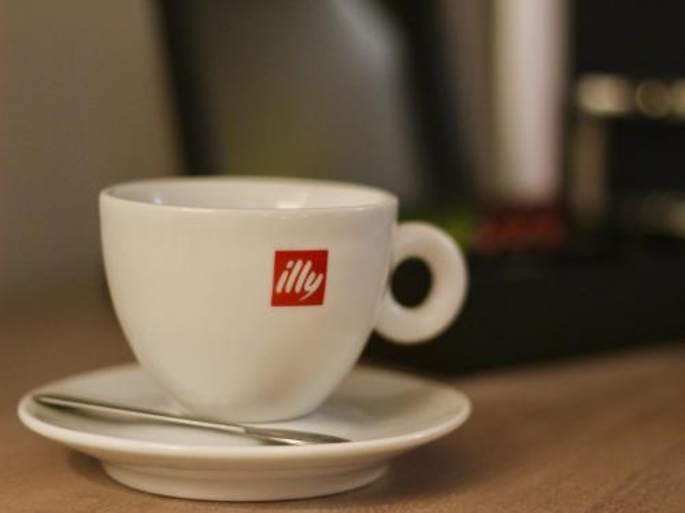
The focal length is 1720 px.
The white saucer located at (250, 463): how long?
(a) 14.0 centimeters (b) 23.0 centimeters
(a) 14.0 centimeters
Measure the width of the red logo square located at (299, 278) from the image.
1.9 centimeters.
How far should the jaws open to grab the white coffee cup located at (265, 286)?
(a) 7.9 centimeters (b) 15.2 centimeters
(a) 7.9 centimeters
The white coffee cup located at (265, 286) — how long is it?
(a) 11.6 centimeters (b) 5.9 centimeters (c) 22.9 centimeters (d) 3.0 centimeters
(a) 11.6 centimeters
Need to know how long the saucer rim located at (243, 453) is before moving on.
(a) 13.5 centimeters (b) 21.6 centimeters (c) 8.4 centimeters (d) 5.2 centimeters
(a) 13.5 centimeters
